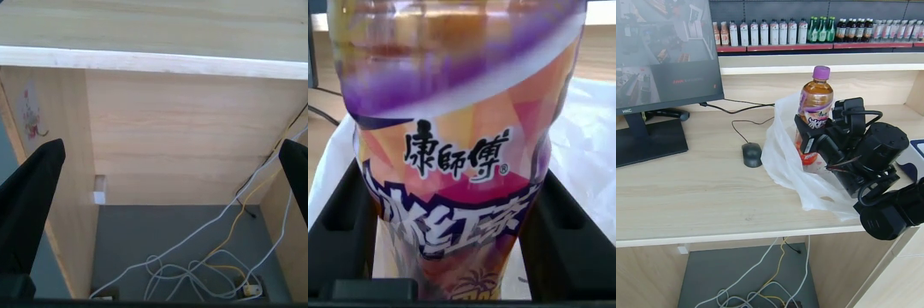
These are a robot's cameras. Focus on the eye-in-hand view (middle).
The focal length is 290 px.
| depth to point (439, 133) | 66 mm. |
| depth to the bottle at (456, 128) | 66 mm. |
| depth to point (412, 145) | 68 mm. |
| depth to point (468, 175) | 74 mm. |
| depth to point (512, 279) | 220 mm. |
| depth to point (491, 89) | 63 mm. |
| closer to camera (point (574, 116) vs point (536, 150)) | Point (536, 150). |
| est. distance point (412, 145) to the bottle at (456, 128) | 11 mm. |
